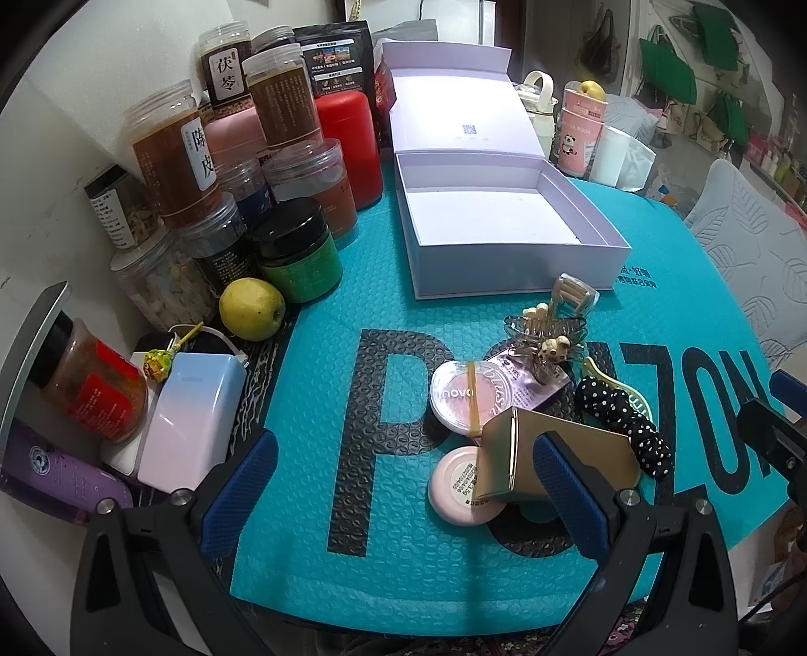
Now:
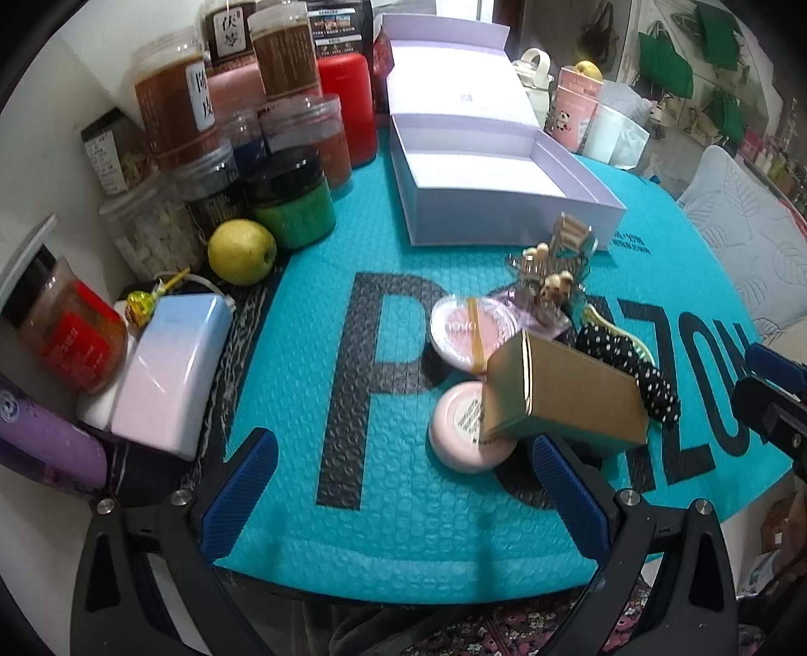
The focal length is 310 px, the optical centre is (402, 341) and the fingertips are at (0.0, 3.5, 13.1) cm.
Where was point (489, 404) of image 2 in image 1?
[482, 468]
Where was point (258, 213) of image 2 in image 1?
[266, 270]
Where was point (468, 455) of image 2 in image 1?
[462, 514]
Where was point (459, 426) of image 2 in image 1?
[455, 488]
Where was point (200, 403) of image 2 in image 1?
[220, 454]
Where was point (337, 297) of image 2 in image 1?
[344, 358]
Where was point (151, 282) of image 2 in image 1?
[166, 334]
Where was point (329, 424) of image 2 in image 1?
[338, 481]
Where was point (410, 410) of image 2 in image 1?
[411, 469]
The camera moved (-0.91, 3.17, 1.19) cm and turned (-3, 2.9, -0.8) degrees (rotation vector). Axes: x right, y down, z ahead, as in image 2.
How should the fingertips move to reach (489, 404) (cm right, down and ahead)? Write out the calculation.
Match in image 1: (482, 468)
Lens distortion: too large to triangulate
Depth by eye ~ 14.8 cm
Right of the camera ~ 4.3 cm
Down from the camera ~ 3.1 cm
From the fingertips = (right, down, depth) - fingertips = (4.3, 3.1, 14.8) - (0.0, 3.5, 13.1) = (4.3, -0.4, 1.7) cm
Would the fingertips close on that exact spot? no
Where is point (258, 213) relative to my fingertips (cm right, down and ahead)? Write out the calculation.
Match in image 1: (266, 270)
Lens distortion: too large to triangulate
Depth by eye ~ 22.4 cm
Right of the camera ~ -12.0 cm
Down from the camera ~ -10.8 cm
From the fingertips = (right, down, depth) - fingertips = (-12.0, -10.8, 22.4) - (0.0, 3.5, 13.1) = (-12.0, -14.3, 9.3) cm
Would the fingertips close on that exact spot? no
